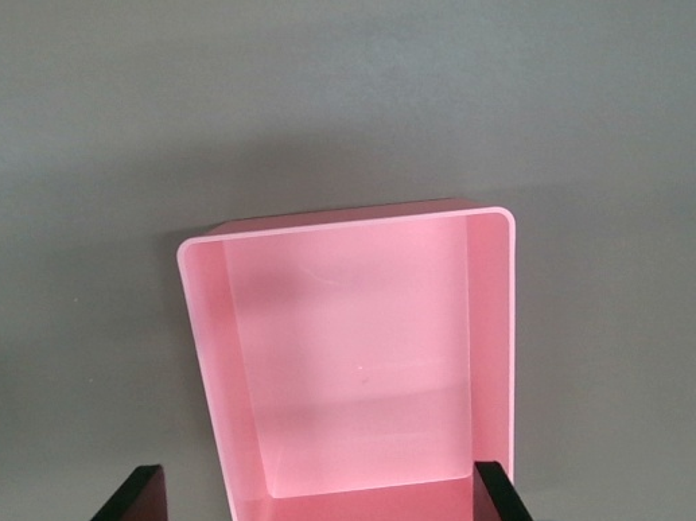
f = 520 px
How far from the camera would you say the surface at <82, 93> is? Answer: Around 0.432 metres
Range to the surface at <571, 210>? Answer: Around 0.471 metres
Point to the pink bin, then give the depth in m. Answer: <492, 348>, 0.437 metres
